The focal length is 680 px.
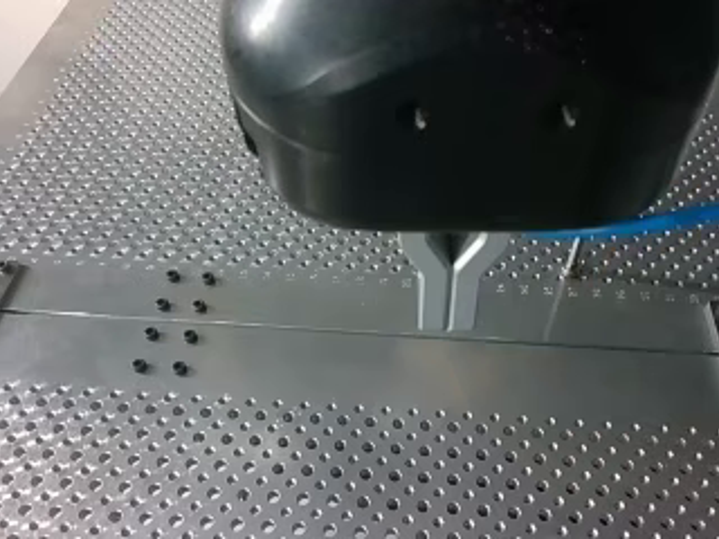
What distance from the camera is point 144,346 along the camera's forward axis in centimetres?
54.0

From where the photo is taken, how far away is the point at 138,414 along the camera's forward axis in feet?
1.642

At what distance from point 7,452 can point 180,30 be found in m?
0.557

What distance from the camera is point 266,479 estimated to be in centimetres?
46.6

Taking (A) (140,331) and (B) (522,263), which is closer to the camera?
(A) (140,331)

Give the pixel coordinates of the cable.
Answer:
(697, 212)

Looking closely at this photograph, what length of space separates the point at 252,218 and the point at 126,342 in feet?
0.528

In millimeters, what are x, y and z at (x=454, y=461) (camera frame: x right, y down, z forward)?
(66, 134, 468)

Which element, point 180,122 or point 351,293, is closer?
point 351,293

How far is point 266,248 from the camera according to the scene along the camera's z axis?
0.608 metres

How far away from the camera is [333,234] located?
2.035 feet

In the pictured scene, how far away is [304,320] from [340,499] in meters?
0.154

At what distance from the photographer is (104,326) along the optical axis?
555mm

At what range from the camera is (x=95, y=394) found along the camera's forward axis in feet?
1.684

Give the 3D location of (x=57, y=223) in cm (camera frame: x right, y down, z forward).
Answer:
(-27.1, -4.1, 63.3)

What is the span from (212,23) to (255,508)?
62.7cm

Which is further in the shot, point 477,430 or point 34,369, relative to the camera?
point 34,369

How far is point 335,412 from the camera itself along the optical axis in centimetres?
49.7
